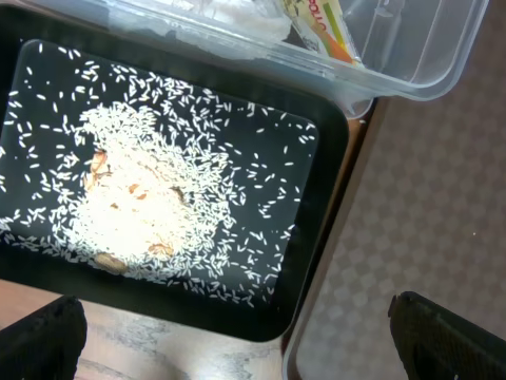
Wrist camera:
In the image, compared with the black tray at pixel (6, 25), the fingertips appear lower.
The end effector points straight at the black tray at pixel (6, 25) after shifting 16.3 cm left and 7.1 cm up.
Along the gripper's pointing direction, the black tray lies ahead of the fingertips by 19.9 cm.
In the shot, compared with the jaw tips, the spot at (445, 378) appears lower.
